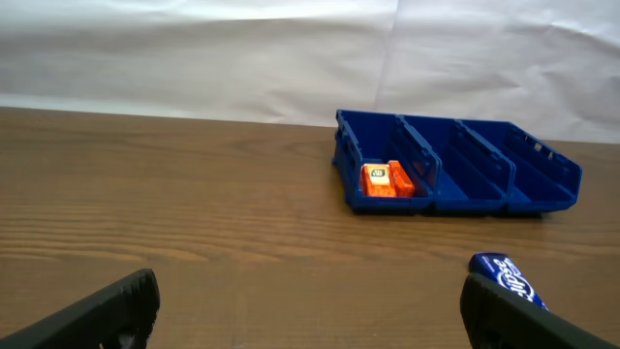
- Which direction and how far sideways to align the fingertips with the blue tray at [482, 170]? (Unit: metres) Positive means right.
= 0.225
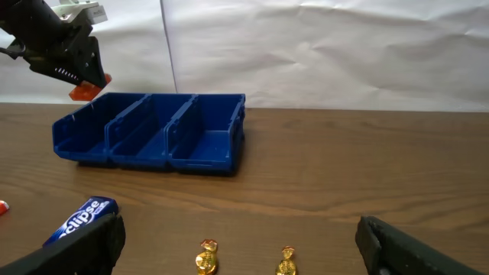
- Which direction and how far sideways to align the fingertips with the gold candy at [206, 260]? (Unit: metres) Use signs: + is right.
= -0.040
